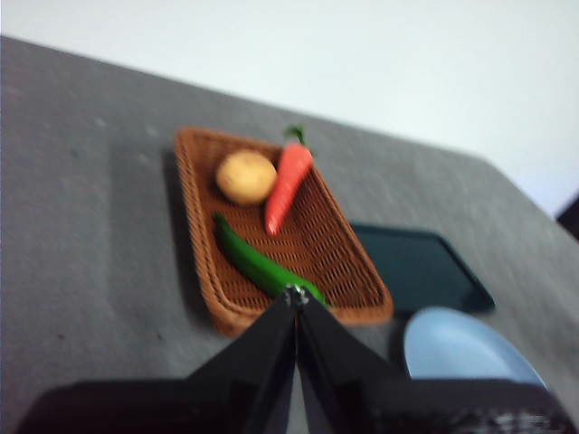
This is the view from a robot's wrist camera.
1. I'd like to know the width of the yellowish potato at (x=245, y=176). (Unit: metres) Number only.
0.069
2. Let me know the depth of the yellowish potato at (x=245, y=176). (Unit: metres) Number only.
0.472
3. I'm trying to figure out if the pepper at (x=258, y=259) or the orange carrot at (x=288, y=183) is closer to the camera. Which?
pepper
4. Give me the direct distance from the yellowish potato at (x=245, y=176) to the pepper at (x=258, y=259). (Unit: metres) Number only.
0.109
